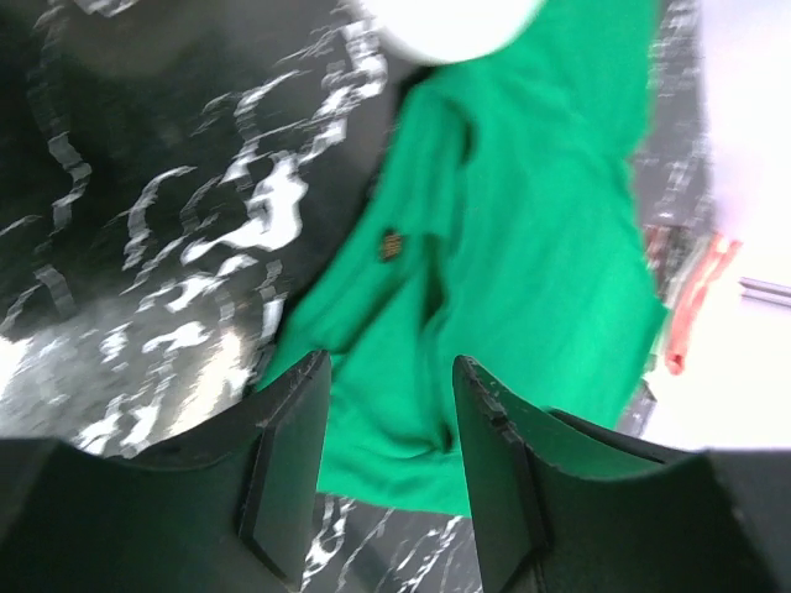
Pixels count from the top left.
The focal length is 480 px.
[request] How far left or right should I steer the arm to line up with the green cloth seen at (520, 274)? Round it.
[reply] 4 in right, more or less.
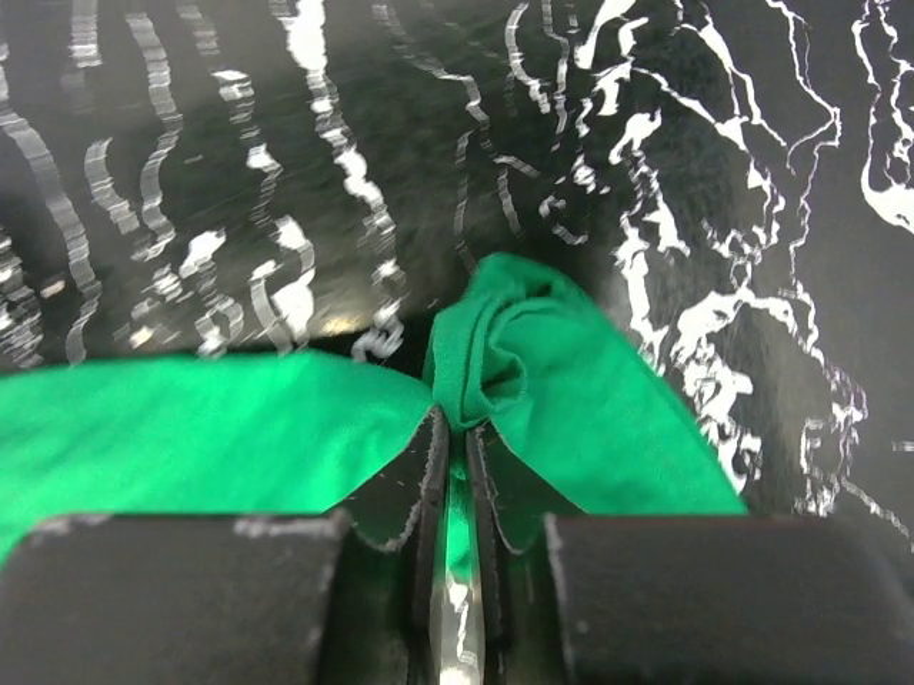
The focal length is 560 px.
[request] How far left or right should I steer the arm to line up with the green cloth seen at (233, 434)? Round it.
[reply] 4 in left, more or less.
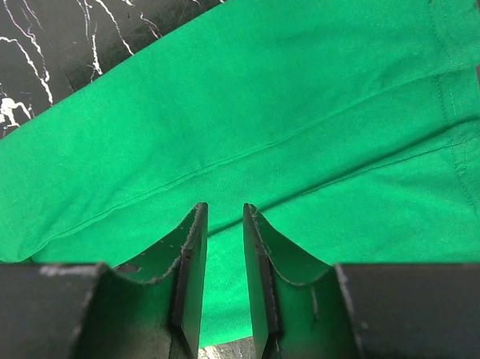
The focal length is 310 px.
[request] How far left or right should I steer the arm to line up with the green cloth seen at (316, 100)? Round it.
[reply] 2 in right, more or less.
